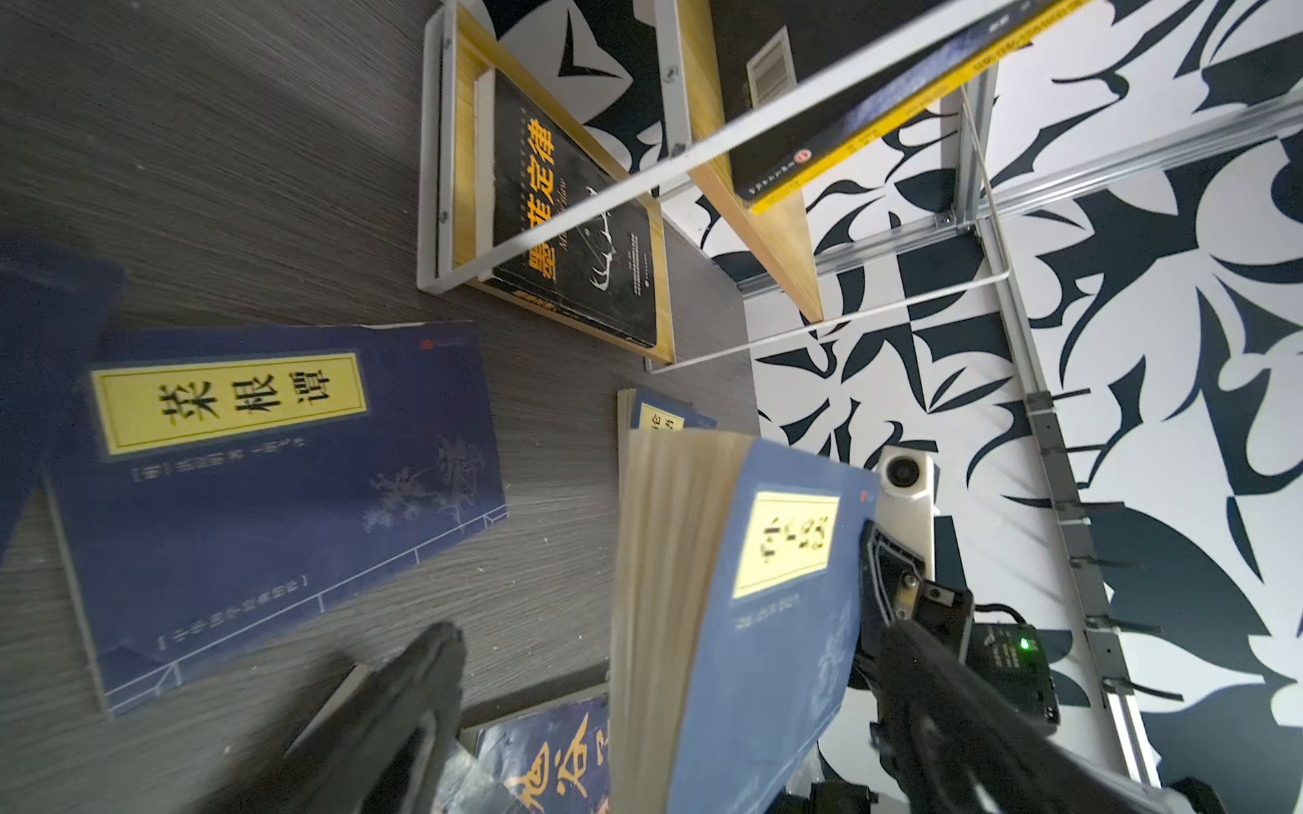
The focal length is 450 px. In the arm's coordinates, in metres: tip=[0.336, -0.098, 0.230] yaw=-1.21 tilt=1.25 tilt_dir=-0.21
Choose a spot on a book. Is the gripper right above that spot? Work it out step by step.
Book: pixel (768, 634)
Going straight down, the gripper lands at: (239, 646)
Gap right in the image: about 0.069 m
Gap up in the image: about 0.003 m
Image right, in the arm's axes = (cos(yaw), sin(yaw)) = (cos(-1.21), sin(-1.21)) = (0.353, -0.936)
Image up, in the arm's axes = (-sin(yaw), cos(yaw)) = (0.936, 0.353)
Move = gap right * image right + gap up * image up = 0.069 * (0.353, -0.936) + 0.003 * (0.936, 0.353) = (0.027, -0.064) m
New position = tip + move = (0.336, -0.098) + (0.027, -0.064) = (0.363, -0.162) m
Length of the move = sqrt(0.027^2 + (-0.064)^2) = 0.069 m
Lined up (within 0.02 m)? 0.069 >= 0.02, so no
